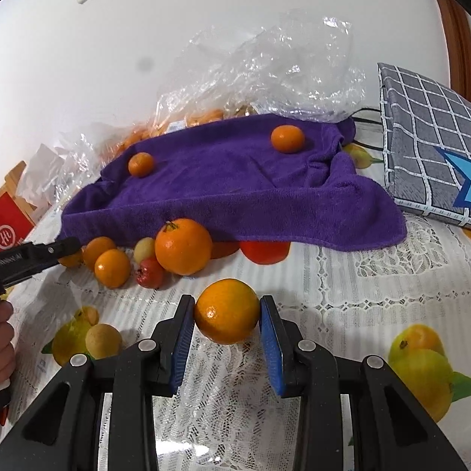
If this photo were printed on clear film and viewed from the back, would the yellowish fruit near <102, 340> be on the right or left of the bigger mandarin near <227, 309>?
Right.

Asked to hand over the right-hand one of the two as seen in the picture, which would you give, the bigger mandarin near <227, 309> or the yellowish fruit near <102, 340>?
The bigger mandarin.

